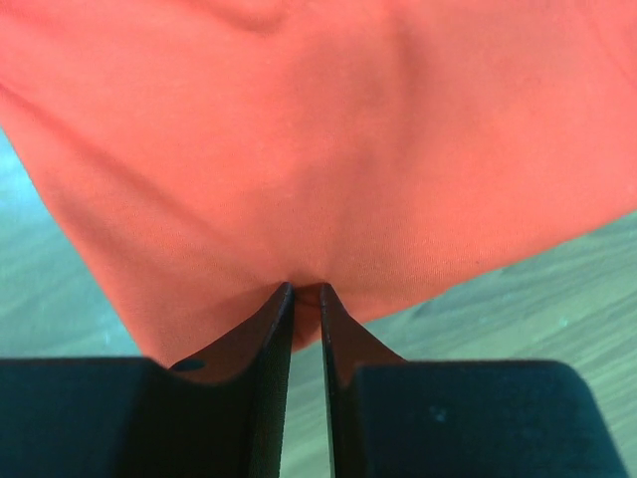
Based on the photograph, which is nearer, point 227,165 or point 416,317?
point 227,165

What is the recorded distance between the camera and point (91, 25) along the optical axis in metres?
0.116

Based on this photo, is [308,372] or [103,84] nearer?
[103,84]

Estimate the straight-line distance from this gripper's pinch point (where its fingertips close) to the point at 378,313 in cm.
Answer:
3.5

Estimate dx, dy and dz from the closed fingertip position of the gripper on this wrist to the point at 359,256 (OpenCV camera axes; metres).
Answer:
(0.021, -0.014, 0.000)

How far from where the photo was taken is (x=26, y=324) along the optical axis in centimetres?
13.9

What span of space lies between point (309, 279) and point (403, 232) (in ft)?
0.135

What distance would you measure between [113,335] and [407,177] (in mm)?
127

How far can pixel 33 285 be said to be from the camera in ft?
0.446

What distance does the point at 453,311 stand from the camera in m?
0.175

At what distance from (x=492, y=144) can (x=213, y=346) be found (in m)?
0.131

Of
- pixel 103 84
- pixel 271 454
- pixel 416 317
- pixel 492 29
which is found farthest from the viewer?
pixel 416 317

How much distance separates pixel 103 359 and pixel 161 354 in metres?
0.120

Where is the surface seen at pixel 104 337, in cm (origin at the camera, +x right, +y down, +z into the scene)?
(-8.2, 3.5, 14.6)

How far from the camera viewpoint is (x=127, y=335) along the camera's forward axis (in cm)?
14.8

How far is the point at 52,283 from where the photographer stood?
0.137 meters

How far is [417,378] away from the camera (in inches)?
1.30

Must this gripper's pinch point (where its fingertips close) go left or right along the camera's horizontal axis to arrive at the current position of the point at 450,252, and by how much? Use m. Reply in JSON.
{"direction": "right", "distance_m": 0.058}

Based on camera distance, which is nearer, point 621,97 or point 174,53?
point 174,53

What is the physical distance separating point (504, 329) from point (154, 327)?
0.153 m

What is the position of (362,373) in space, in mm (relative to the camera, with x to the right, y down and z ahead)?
(4, 11, 34)

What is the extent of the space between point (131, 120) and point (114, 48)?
0.071 feet

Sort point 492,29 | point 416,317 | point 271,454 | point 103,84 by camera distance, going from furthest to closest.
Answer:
point 416,317
point 492,29
point 103,84
point 271,454

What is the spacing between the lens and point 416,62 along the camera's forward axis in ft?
0.464

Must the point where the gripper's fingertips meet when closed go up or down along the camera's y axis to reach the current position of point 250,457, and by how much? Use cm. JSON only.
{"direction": "down", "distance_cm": 1.9}

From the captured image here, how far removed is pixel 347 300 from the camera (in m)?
0.155

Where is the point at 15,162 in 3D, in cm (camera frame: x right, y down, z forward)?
(-9.9, -2.6, 12.5)
